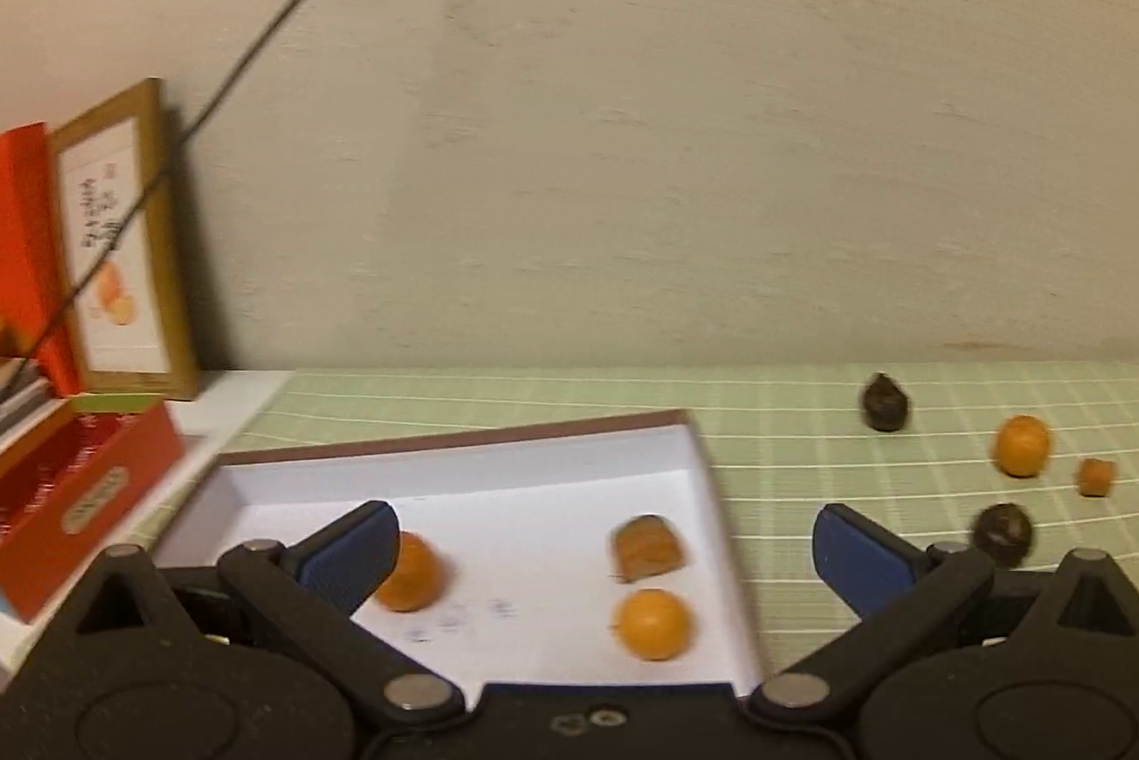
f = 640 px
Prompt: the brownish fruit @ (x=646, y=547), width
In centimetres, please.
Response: Width-wise, the brownish fruit @ (x=646, y=547) comes in at 3.6 cm.

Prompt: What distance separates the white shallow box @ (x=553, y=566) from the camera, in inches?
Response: The distance from the camera to the white shallow box @ (x=553, y=566) is 13.2 in.

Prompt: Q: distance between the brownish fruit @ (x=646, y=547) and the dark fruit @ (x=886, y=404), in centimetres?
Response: The distance separating the brownish fruit @ (x=646, y=547) and the dark fruit @ (x=886, y=404) is roughly 21.0 cm.

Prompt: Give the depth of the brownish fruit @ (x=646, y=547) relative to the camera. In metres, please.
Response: Measured from the camera, the brownish fruit @ (x=646, y=547) is 0.307 m away.

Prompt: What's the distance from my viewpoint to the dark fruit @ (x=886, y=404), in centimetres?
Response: From the lens, the dark fruit @ (x=886, y=404) is about 41.2 cm away.

